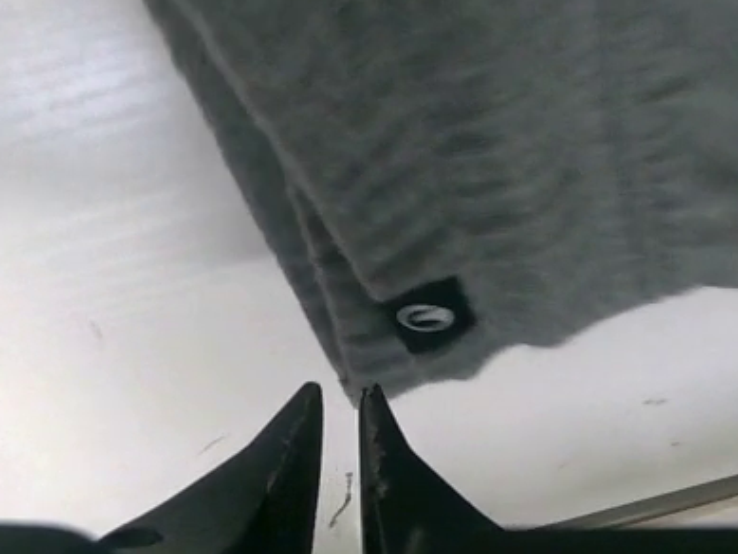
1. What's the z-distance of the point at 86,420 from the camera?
Close to 22.2 cm.
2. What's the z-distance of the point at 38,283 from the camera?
Close to 18.1 cm.
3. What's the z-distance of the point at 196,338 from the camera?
Close to 20.5 cm.
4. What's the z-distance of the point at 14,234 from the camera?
Close to 17.0 cm.
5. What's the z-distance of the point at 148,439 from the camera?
Close to 23.4 cm.
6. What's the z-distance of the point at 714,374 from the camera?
Close to 27.3 cm.
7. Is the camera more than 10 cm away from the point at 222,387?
yes
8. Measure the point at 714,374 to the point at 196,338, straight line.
Approximately 18.9 cm.
